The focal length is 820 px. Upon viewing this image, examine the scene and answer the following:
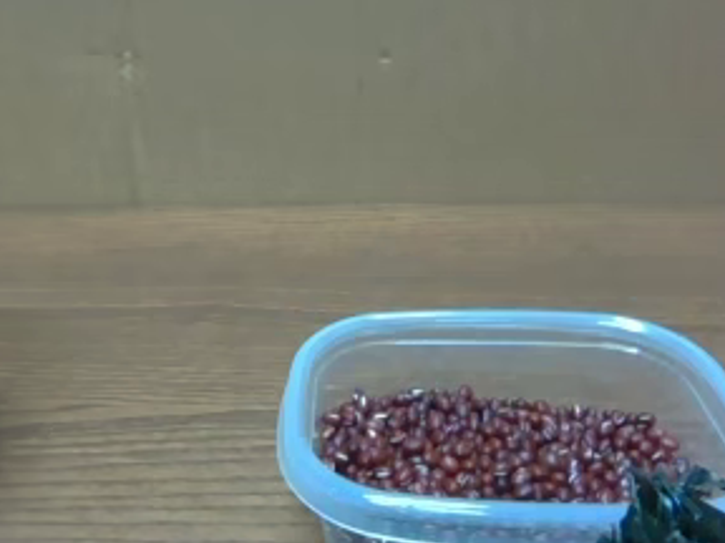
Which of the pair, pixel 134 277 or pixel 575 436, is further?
pixel 134 277

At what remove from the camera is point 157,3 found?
1.876 feet

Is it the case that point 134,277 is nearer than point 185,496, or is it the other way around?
point 185,496

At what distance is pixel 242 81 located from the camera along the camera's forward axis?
0.599 metres

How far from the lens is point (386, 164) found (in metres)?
0.632

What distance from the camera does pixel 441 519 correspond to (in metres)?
0.259

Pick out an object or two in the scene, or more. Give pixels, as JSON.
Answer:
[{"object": "clear plastic tub", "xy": [514, 466]}]

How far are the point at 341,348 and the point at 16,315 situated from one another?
25.7 cm

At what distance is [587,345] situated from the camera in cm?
35.4

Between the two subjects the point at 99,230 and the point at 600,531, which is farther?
the point at 99,230

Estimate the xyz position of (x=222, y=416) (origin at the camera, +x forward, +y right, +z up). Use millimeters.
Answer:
(410, -71, -73)

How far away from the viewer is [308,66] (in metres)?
0.596

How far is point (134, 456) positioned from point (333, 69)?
33.2cm

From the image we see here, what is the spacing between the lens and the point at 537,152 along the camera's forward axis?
628 millimetres

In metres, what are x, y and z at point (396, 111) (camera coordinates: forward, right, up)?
(0.613, 0.023, 0.119)

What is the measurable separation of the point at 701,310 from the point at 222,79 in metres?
0.351

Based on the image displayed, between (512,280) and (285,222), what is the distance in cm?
17.3

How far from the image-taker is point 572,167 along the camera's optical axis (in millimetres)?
635
